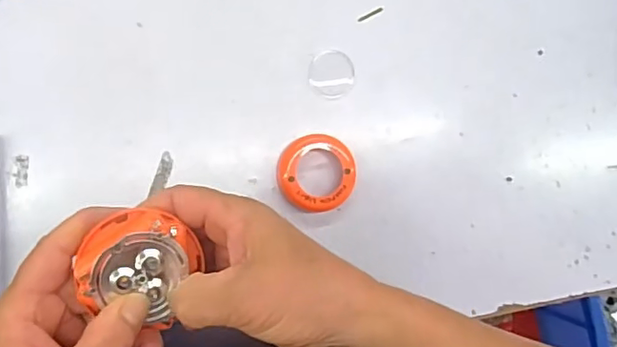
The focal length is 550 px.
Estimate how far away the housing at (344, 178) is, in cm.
47.5
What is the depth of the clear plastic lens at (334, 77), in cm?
49.0
